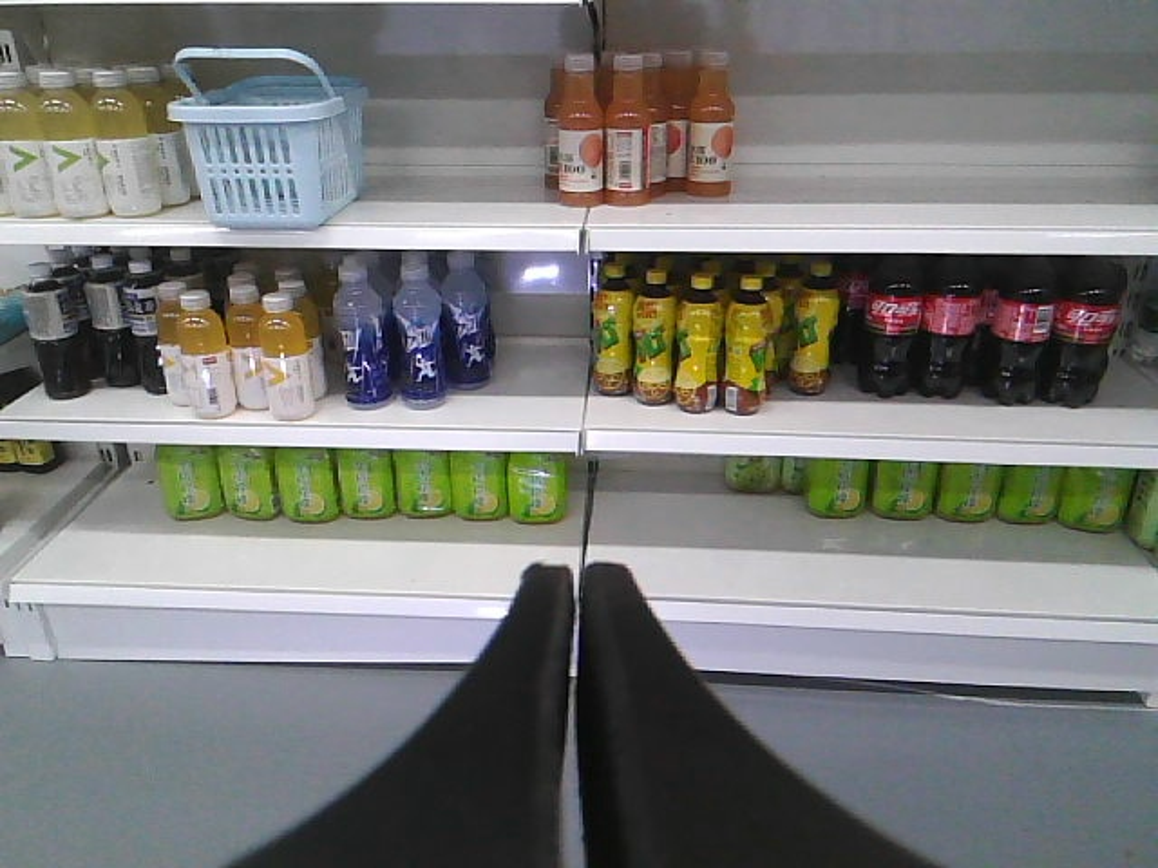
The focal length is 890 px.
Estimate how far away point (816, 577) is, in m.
1.38
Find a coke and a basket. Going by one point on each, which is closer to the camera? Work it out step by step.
Coke: pixel (949, 330), depth ~ 132.1 cm
Basket: pixel (261, 147), depth ~ 110.5 cm
Compare the depths: 110.5 < 132.1
Closer to the camera: basket
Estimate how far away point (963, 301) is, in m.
1.30
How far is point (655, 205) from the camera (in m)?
1.27
